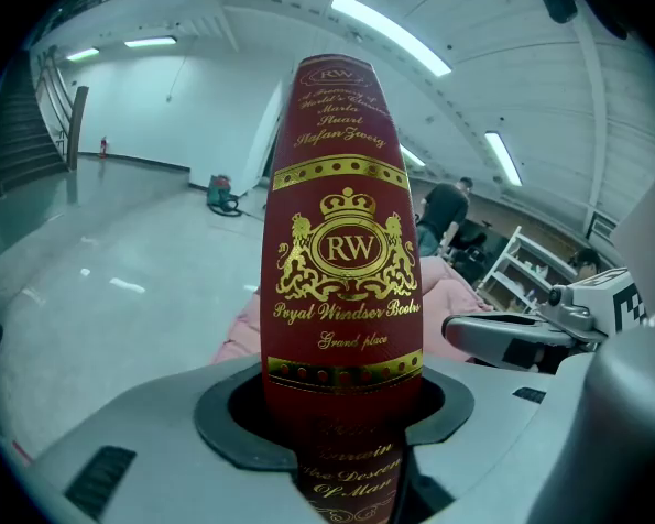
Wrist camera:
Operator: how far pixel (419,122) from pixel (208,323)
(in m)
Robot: 4.34 m
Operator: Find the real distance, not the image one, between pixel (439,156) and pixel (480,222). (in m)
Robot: 1.90 m
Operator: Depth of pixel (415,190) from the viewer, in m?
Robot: 4.80 m
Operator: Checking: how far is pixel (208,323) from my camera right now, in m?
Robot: 0.83 m
